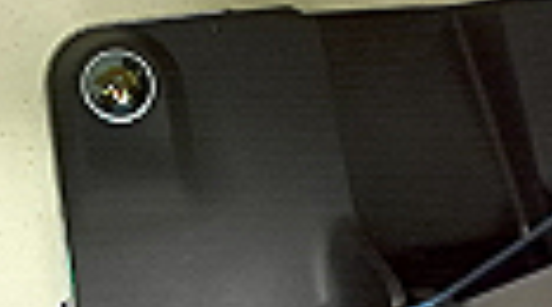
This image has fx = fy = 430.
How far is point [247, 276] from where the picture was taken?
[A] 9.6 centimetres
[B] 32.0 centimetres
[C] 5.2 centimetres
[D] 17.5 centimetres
[B]
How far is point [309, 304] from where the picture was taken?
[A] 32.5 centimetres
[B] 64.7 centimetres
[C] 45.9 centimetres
[A]
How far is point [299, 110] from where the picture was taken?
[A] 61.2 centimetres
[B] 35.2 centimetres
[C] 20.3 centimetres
[B]
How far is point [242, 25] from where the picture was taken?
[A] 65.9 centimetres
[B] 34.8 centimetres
[B]
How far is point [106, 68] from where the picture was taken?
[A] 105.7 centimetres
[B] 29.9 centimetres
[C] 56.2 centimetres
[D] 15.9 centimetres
[B]
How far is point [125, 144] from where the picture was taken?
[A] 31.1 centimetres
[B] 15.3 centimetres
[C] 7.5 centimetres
[A]
